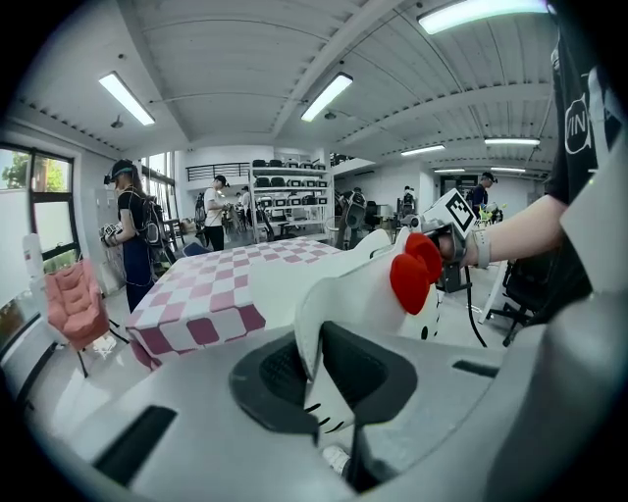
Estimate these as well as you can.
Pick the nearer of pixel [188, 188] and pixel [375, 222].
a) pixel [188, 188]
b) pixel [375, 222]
b)
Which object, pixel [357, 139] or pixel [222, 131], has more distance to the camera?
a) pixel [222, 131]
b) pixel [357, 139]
b)
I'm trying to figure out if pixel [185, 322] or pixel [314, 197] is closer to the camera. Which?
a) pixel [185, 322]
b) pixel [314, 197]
a)
